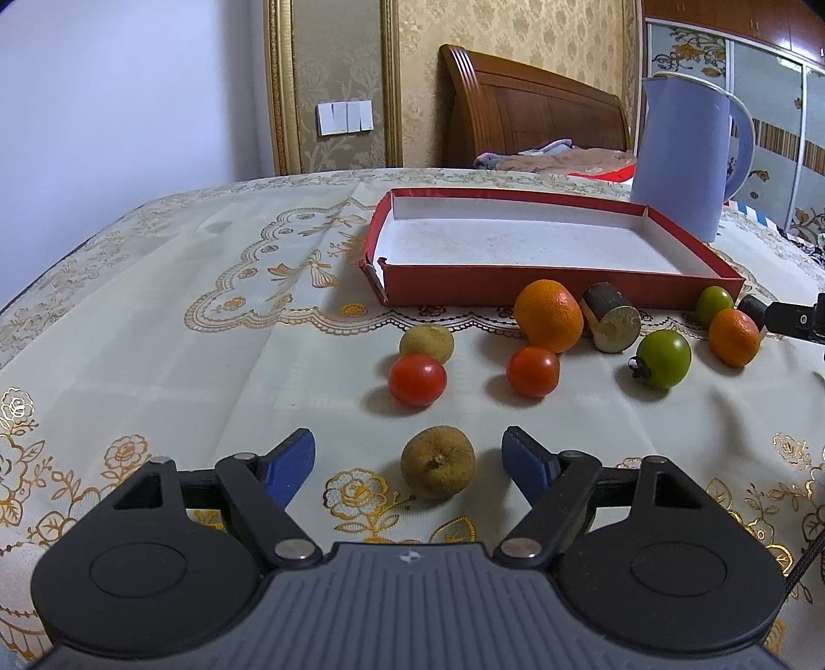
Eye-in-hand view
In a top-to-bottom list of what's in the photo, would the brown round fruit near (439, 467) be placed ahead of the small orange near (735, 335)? no
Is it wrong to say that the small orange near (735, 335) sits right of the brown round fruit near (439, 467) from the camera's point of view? no
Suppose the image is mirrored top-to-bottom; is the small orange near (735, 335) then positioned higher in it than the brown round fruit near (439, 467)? no
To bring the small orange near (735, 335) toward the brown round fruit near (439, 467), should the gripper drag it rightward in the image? no
